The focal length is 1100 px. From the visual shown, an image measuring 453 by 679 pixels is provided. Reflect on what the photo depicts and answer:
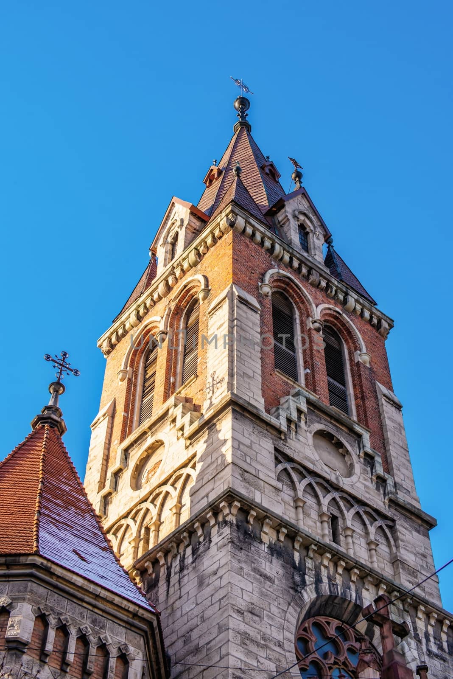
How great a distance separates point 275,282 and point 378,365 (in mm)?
3699

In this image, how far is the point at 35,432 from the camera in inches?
887

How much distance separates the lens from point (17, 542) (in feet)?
56.6

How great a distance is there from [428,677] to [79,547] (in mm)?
7398

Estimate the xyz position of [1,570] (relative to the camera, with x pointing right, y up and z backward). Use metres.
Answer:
(-3.37, -3.45, -16.39)

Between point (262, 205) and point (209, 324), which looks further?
point (262, 205)

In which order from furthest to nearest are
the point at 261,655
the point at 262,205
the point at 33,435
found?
the point at 262,205
the point at 33,435
the point at 261,655

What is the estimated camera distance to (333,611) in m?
20.9

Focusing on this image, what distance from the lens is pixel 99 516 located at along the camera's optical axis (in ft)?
81.7

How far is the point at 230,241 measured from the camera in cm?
2761

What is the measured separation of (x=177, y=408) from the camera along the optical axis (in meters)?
24.3

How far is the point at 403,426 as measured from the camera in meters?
27.7

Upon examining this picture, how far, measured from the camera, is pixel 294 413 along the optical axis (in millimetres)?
23812

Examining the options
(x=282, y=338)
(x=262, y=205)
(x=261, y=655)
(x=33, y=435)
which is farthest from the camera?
(x=262, y=205)

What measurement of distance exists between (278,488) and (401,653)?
5.80 metres

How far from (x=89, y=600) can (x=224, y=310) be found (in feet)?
32.2

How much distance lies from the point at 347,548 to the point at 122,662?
677 centimetres

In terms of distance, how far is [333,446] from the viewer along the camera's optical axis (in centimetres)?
2477

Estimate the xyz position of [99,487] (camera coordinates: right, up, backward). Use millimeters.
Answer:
(-3018, -3500, -25969)

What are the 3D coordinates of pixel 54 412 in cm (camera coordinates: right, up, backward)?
(-365, -154, -2322)

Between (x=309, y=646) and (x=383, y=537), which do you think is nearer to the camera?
(x=309, y=646)

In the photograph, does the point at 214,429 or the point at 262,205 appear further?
the point at 262,205

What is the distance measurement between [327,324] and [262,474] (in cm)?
836
